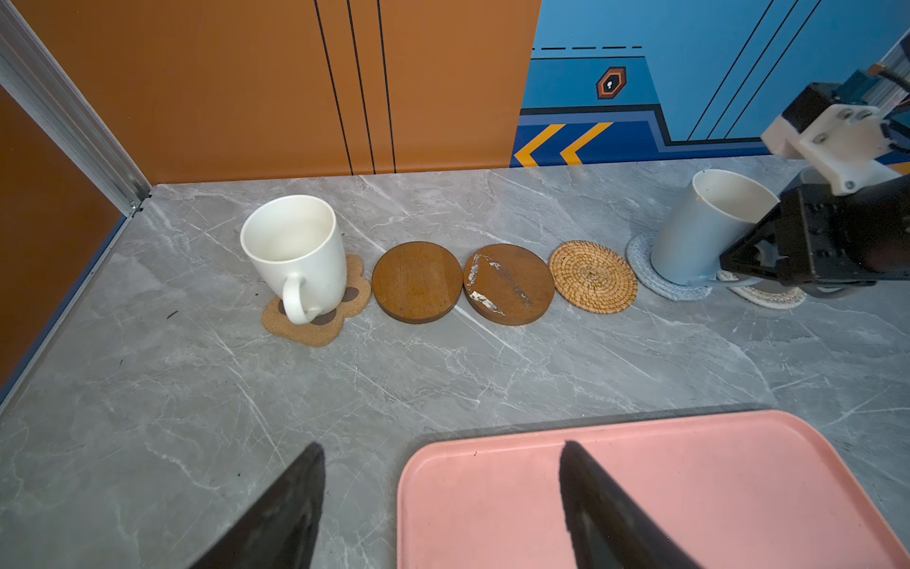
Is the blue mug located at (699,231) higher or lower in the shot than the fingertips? higher
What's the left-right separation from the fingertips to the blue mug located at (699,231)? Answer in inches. right: 10
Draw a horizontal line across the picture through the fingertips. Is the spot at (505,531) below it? yes
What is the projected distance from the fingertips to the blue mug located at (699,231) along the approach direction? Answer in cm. 25
